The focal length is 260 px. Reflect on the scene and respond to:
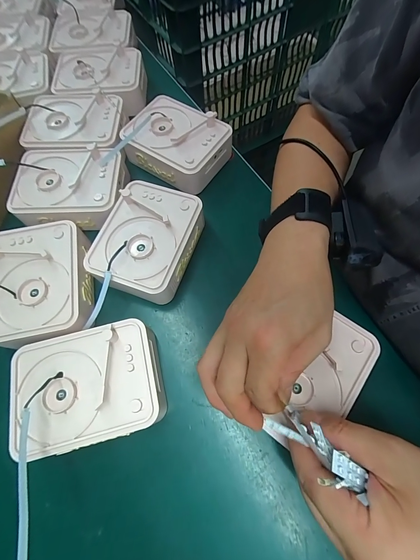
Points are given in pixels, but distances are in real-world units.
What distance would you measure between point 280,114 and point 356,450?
848 millimetres

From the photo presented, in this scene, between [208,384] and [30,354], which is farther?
[30,354]

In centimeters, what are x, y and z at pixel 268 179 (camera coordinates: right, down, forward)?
(22.7, -39.3, 102.5)

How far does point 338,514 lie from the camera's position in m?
0.149

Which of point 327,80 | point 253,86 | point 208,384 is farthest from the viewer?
point 253,86

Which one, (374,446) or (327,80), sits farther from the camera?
(327,80)

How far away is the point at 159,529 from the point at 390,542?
0.188 metres

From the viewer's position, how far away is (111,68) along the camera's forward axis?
38.7cm

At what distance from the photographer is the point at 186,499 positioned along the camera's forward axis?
0.784 ft

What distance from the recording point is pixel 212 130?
33.8cm

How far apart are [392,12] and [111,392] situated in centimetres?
37.0

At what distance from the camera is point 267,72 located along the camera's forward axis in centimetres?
62.6

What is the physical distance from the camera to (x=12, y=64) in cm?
39.1

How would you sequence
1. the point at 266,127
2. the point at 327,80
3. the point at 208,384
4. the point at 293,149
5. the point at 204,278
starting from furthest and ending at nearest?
the point at 266,127 > the point at 204,278 > the point at 293,149 > the point at 327,80 > the point at 208,384

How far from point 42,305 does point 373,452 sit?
29.8 centimetres

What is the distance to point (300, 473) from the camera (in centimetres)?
17.4

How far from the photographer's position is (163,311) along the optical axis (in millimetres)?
299

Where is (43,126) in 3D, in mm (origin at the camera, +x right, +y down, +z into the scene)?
(-221, -204, 348)

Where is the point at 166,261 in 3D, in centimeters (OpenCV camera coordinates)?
(-4.5, -1.9, 27.2)

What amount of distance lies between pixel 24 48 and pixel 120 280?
0.422 m

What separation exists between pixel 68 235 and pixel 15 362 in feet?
0.447

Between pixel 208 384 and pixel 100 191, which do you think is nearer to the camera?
pixel 208 384

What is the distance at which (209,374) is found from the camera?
0.693 ft
